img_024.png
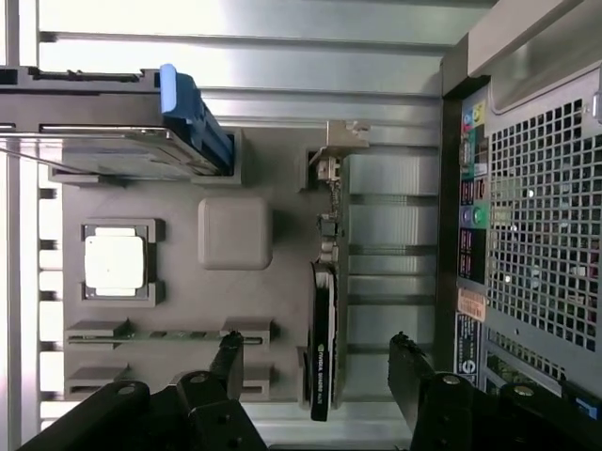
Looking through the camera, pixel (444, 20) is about 11.4 inches away.
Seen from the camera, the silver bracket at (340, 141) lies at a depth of 6.5 inches.
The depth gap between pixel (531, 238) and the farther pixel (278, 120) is 3.5 inches.
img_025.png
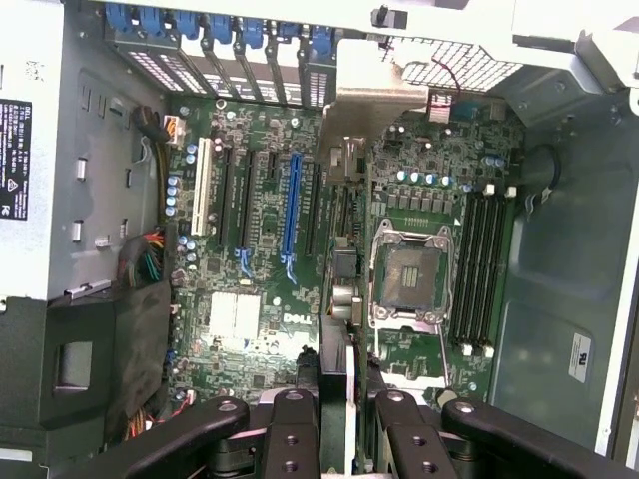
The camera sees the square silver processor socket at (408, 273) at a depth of 14.4 inches.
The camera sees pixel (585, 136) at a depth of 10.8 inches.
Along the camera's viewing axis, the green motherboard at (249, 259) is 14.3 inches out.
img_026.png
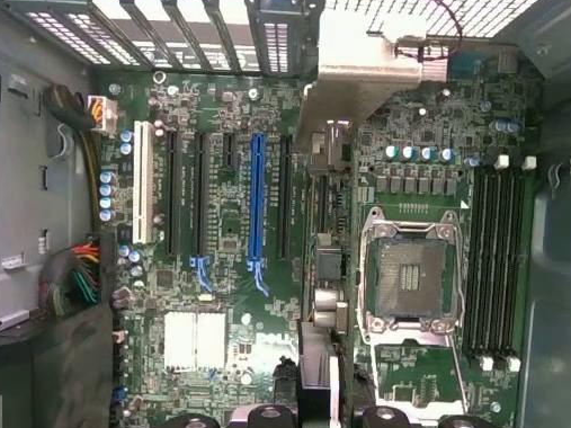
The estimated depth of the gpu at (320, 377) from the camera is 4.9 inches.
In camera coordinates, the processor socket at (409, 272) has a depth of 12.9 inches.
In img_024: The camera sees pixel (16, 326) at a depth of 11.3 inches.
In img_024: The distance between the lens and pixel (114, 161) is 7.7 inches.
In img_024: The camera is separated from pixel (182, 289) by 11.2 inches.
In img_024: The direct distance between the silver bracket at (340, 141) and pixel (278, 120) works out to 5.4 inches.
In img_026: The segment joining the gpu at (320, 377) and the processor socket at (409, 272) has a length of 8.6 inches.
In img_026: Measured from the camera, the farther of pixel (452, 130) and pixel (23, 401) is pixel (452, 130).
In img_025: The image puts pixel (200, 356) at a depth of 14.6 inches.
